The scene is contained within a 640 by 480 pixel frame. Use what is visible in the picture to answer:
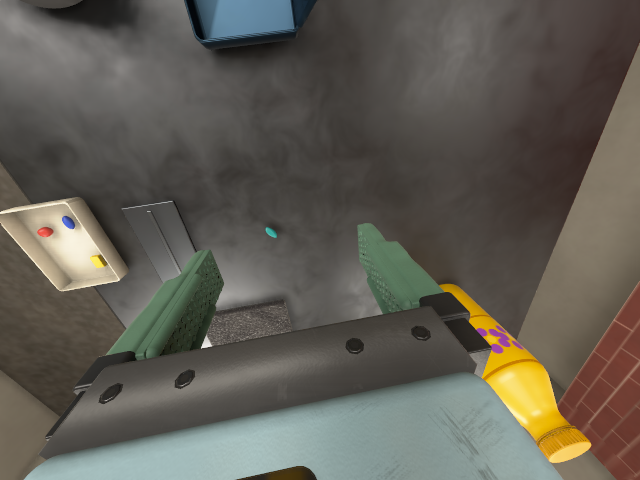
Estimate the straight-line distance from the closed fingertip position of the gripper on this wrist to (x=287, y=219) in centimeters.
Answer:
25.0

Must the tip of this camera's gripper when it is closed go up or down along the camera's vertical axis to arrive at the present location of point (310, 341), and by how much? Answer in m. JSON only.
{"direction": "down", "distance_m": 0.018}

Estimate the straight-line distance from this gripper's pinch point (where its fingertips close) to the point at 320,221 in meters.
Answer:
0.257

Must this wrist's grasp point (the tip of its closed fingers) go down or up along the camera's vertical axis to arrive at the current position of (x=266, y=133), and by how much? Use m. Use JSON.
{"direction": "up", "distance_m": 0.167}

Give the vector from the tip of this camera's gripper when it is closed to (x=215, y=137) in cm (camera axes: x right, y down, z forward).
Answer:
(-13.0, -15.8, 17.3)

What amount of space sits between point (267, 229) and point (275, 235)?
18 mm

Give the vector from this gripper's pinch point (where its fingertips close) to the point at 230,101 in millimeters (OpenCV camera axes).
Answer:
(-102, -200, 156)

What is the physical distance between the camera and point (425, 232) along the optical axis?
442mm

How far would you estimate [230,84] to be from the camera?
29.9 cm

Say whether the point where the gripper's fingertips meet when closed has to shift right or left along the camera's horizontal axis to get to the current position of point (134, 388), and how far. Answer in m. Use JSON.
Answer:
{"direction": "left", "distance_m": 0.025}

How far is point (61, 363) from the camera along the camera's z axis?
4.839 feet

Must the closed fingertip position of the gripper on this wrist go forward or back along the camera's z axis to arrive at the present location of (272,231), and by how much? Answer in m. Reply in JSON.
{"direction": "forward", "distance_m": 0.240}

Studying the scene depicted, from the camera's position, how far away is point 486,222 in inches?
17.66

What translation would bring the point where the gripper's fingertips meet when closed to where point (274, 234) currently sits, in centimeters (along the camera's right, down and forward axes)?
(-5.9, -2.0, 24.2)

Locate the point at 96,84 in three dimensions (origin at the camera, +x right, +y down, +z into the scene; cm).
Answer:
(-28.2, -19.6, 28.3)

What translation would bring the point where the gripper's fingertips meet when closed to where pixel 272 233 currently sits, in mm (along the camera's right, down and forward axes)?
(-62, -21, 240)

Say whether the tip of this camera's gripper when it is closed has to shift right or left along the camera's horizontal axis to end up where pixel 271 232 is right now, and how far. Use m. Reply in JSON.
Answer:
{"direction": "left", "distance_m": 0.064}

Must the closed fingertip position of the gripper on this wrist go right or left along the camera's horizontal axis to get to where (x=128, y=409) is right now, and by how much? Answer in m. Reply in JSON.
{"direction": "left", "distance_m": 0.023}
